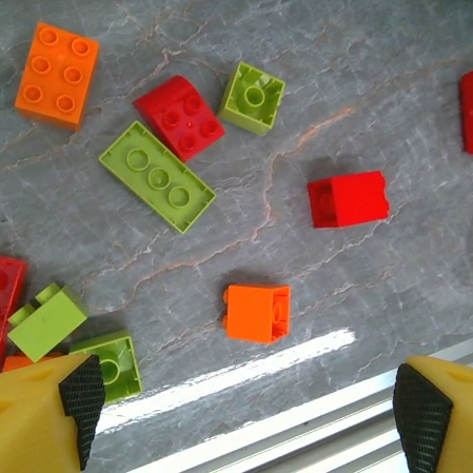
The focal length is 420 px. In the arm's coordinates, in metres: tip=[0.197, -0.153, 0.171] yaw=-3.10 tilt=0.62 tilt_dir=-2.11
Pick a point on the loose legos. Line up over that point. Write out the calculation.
Loose legos: pixel (347, 200)
Where the gripper would land: (151, 296)
Error right in the picture ≈ 0.115 m
Error up in the picture ≈ 0.056 m
Picture right, in the arm's axes = (cos(yaw), sin(yaw)) = (cos(-3.10), sin(-3.10)) = (-0.999, -0.042)
Picture up, in the arm's axes = (-sin(yaw), cos(yaw)) = (0.042, -0.999)
Move = error right · picture right + error up · picture up = 0.115 · (-0.999, -0.042) + 0.056 · (0.042, -0.999) = (-0.113, -0.061) m
Goal = tip + move = (0.197, -0.153) + (-0.113, -0.061) = (0.084, -0.214) m
Distance to move = √((-0.113)² + (-0.061)²) = 0.128 m
Lined up before moving (within 0.02 m)? 0.128 ≥ 0.02, so no
